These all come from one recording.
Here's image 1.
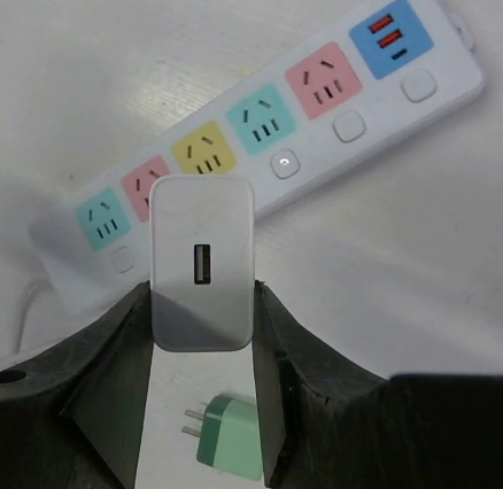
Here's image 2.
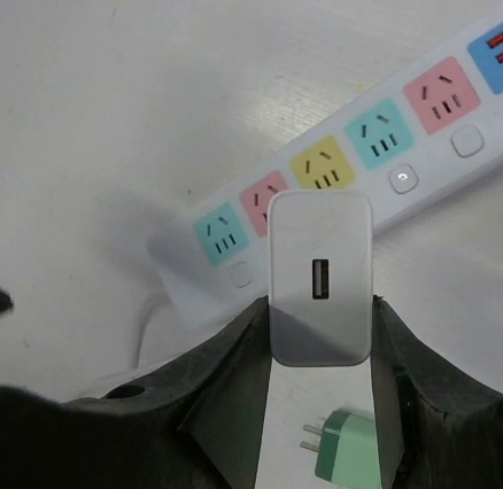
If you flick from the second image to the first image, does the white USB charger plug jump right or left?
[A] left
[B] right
[A] left
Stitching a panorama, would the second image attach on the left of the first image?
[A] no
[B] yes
[B] yes
